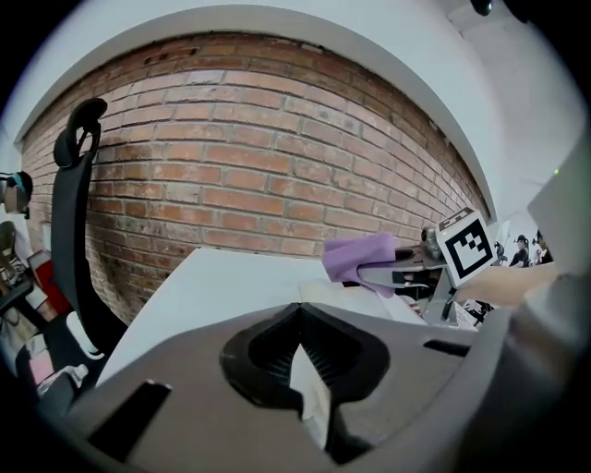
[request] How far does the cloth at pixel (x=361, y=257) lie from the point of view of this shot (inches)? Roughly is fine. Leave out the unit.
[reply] 8
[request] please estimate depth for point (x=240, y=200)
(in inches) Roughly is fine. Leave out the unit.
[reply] 14
